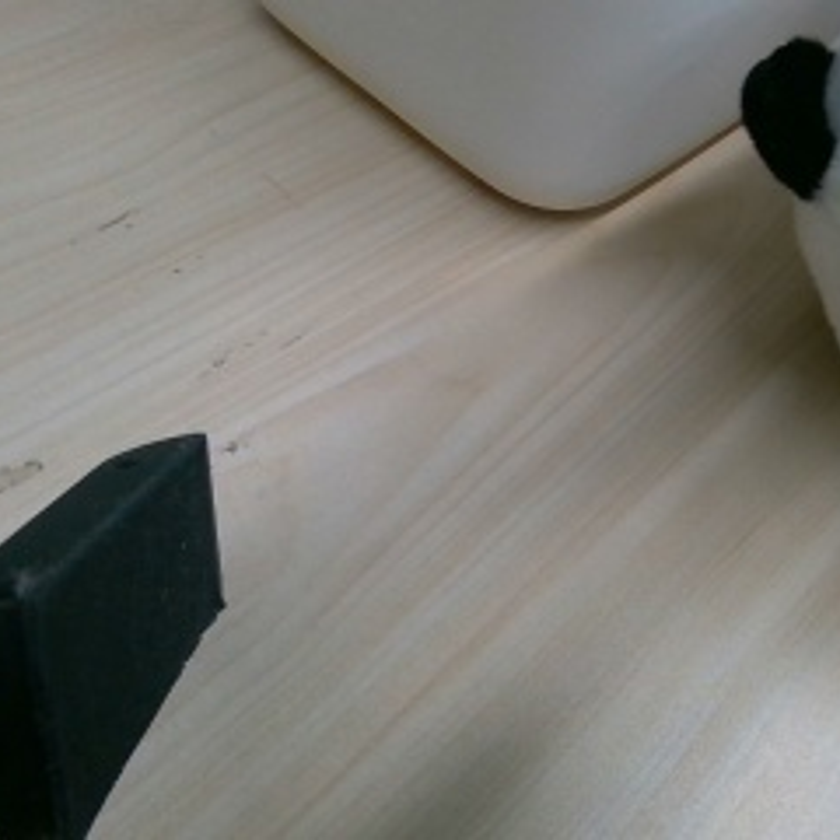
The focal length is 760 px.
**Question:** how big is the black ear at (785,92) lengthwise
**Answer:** 3 centimetres end to end.

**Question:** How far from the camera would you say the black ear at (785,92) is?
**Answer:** Estimated at 16 centimetres.

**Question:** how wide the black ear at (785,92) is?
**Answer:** It's about 2 centimetres across.

